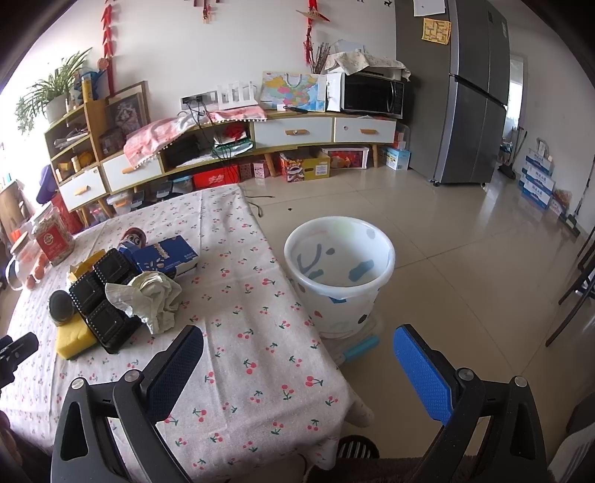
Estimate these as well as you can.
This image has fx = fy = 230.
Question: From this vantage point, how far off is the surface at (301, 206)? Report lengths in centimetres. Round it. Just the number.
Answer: 109

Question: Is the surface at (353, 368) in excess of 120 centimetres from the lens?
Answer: No.

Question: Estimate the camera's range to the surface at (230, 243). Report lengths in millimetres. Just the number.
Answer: 378

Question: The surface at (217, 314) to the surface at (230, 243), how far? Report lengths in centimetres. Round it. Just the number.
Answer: 15

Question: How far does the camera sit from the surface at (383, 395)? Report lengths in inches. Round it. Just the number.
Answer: 18

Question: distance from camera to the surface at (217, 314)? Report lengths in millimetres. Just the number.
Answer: 269

